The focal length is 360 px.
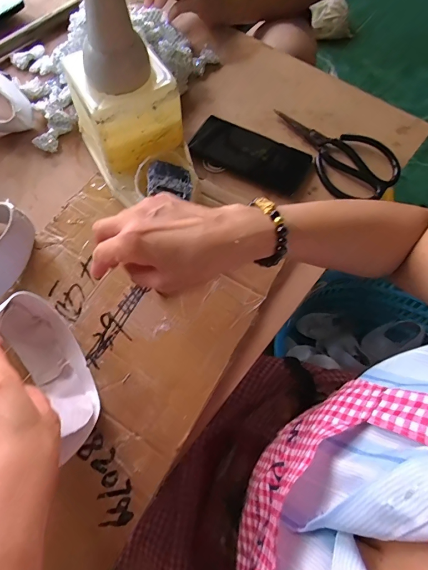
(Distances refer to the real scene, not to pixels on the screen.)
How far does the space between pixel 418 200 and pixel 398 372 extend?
1.526 m

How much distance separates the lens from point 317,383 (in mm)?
514

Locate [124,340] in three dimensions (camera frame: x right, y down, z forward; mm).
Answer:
(-96, 57, 380)

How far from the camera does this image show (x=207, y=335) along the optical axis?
38.8cm

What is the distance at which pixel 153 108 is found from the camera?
14.63 inches

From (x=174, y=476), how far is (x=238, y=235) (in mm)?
413

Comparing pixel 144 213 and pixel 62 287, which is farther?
pixel 62 287

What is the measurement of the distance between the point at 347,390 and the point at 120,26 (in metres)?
0.372

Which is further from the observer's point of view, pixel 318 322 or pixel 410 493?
pixel 318 322

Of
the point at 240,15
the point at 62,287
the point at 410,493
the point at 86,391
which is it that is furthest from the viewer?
the point at 240,15

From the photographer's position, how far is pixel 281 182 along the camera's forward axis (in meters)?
0.473

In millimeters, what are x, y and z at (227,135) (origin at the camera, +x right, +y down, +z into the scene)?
(18, -204, 481)

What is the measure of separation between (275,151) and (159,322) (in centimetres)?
27.4

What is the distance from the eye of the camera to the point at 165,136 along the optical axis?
0.411 meters

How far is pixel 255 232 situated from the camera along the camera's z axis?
0.279 meters

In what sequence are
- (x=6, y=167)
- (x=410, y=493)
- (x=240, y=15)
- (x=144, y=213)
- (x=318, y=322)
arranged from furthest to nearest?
(x=318, y=322) → (x=240, y=15) → (x=6, y=167) → (x=144, y=213) → (x=410, y=493)

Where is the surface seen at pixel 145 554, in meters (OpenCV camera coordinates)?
(-0.090, 0.344, 0.487)

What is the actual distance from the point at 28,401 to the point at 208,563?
0.342 meters

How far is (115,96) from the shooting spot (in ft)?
1.158

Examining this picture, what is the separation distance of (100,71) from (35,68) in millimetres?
290

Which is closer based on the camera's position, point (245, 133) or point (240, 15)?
point (245, 133)

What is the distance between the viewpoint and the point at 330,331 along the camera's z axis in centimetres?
120.2

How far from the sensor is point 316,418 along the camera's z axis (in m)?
0.291
